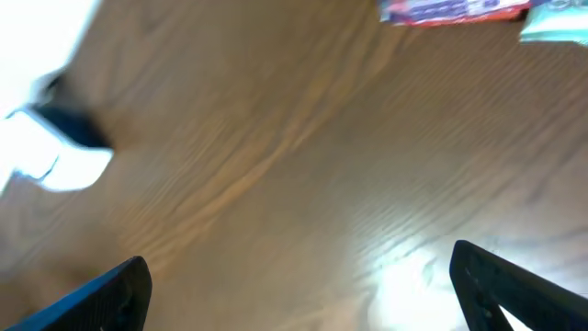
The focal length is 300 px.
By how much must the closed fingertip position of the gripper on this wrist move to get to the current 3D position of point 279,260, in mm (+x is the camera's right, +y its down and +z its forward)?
(-15, 88, 284)

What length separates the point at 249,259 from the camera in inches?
15.67

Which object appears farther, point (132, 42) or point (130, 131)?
point (130, 131)

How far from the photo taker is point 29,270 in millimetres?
629

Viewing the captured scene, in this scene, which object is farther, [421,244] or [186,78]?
[186,78]

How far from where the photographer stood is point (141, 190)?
1.498 ft

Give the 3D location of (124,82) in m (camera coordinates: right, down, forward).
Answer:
(-0.245, -0.120, 0.434)

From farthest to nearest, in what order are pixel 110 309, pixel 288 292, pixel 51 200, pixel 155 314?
pixel 51 200, pixel 155 314, pixel 288 292, pixel 110 309

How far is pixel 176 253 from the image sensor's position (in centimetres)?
44.9

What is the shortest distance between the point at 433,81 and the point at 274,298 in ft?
1.049

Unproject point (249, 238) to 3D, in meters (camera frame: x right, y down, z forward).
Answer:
(-0.055, 0.098, 0.392)

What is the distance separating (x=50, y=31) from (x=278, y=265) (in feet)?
1.486

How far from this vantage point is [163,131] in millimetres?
420

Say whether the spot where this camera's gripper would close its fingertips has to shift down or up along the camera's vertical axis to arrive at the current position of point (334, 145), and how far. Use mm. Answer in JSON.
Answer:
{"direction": "up", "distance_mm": 55}

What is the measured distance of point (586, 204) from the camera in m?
0.249

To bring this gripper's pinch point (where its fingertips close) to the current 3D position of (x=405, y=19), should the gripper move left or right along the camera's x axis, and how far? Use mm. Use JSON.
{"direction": "right", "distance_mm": 94}

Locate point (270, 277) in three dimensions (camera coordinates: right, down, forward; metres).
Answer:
(-0.027, 0.148, 0.389)

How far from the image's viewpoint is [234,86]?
0.364m

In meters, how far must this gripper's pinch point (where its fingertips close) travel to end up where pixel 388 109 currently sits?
0.244

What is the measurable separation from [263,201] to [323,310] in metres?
0.153

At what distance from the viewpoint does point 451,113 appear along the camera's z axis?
27.7 centimetres

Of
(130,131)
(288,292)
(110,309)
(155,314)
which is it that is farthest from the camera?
(155,314)

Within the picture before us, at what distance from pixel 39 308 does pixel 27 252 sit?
0.421ft

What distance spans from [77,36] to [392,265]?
0.545 metres

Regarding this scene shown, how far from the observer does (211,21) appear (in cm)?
36.2

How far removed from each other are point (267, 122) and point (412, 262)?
0.222 meters

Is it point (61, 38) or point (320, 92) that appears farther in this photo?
point (61, 38)
